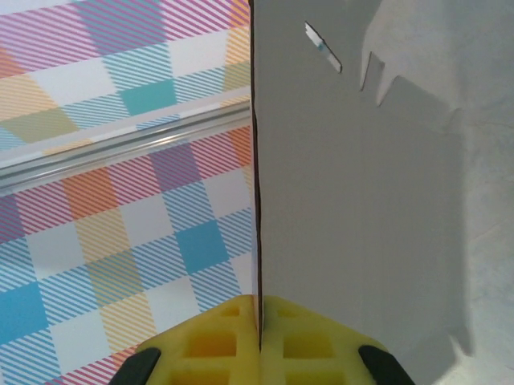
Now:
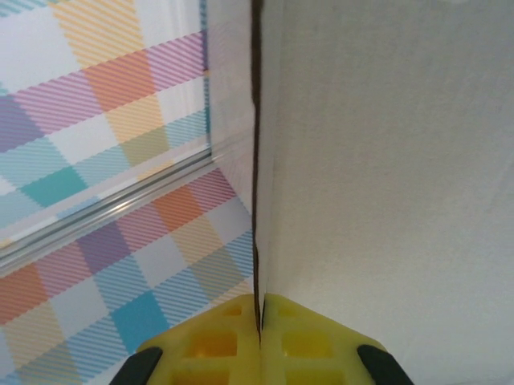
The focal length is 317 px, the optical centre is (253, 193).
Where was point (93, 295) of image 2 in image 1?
[161, 212]
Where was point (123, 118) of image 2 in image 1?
[242, 39]
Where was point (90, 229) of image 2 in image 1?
[164, 146]
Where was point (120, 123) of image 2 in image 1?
[237, 43]
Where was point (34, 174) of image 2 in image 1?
[138, 80]
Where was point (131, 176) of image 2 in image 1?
[216, 101]
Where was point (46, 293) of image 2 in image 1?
[117, 200]
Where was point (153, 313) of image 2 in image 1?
[216, 242]
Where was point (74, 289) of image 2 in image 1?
[143, 202]
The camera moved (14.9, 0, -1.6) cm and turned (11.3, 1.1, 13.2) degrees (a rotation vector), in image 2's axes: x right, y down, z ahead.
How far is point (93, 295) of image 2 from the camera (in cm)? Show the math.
Match in image 1: (161, 212)
Lens distortion: small
Corrected for the turn = (161, 212) rotated by (-11.3, -1.1, -13.2) degrees = (165, 299)
Parallax in x = 165 - 93 = 72 px
Pixels from centre = 165 - 253 = -88 px
Depth = (focal length * move right - pixels from centre * move ahead) / parallax = (317 * 14.9 - (-88) * (-1.6)) / 72 = (4723.3 - 140.8) / 72 = 4582.5 / 72 = 63.6 cm
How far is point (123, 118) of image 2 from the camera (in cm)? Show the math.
Match in image 1: (242, 39)
Lens distortion: small
Corrected for the turn = (242, 39) rotated by (-11.3, -1.1, -13.2) degrees = (211, 116)
Parallax in x = 211 - 123 = 88 px
Pixels from centre = 211 - 253 = -42 px
Depth = (focal length * move right - pixels from centre * move ahead) / parallax = (317 * 14.9 - (-42) * (-1.6)) / 88 = (4723.3 - 67.2) / 88 = 4656.1 / 88 = 52.9 cm
